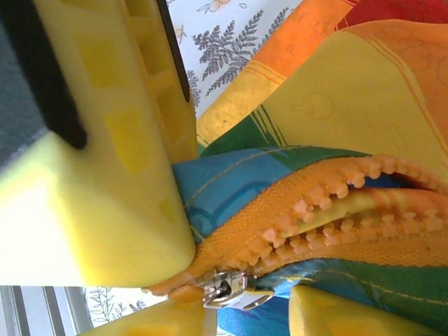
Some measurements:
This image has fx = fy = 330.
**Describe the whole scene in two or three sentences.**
A close-up view shows a colourful fabric item with red, orange, yellow, green and blue areas and a chunky orange zip that is partly open. Yellow gripper parts reach in from the left and the bottom, close to the zip's slider. Behind them is a white surface printed with grey fern-like leaves.

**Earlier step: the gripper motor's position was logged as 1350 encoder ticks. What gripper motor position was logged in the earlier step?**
The gripper motor's position was logged as 1350 encoder ticks.

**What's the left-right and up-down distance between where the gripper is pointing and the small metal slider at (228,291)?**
1 centimeter to the left and 2 centimeters up

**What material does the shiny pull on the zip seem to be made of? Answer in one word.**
Metal

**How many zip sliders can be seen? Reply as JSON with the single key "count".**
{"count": 1}

